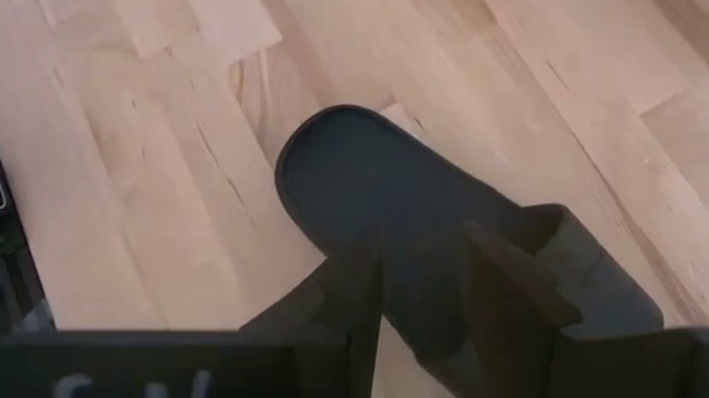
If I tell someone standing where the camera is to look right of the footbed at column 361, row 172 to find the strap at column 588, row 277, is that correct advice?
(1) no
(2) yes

2

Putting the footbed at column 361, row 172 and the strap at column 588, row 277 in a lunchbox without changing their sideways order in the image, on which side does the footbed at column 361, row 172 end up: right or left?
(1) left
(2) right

1

